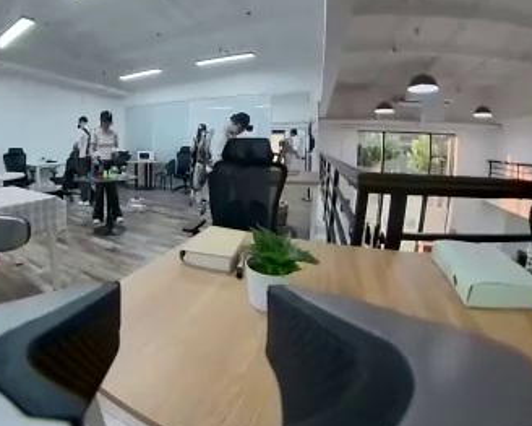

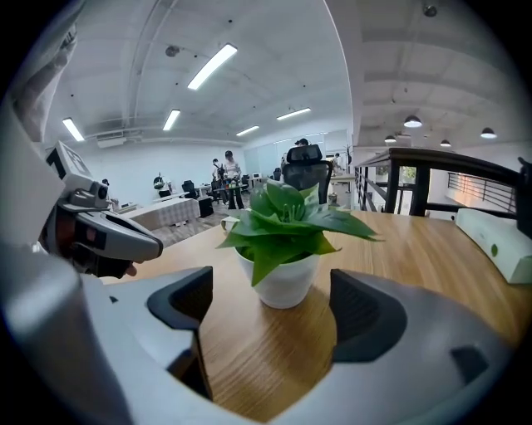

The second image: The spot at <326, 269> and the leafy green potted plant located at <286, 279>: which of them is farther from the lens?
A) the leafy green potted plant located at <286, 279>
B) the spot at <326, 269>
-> B
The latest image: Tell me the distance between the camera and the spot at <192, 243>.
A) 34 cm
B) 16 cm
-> A
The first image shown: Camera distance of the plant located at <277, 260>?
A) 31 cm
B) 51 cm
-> B
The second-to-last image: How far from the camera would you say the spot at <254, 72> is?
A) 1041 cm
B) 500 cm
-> B
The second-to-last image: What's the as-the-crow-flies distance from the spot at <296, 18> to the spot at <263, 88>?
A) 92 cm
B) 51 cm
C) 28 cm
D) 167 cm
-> D
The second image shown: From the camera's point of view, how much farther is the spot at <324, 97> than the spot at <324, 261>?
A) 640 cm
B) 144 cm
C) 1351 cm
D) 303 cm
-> D
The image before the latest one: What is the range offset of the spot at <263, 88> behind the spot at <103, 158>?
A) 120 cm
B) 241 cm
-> B
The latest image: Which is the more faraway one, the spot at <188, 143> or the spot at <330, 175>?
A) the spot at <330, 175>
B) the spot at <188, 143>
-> B
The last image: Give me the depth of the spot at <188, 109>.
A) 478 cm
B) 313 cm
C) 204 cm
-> B
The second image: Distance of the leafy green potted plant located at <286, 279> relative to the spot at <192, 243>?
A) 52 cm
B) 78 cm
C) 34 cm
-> C
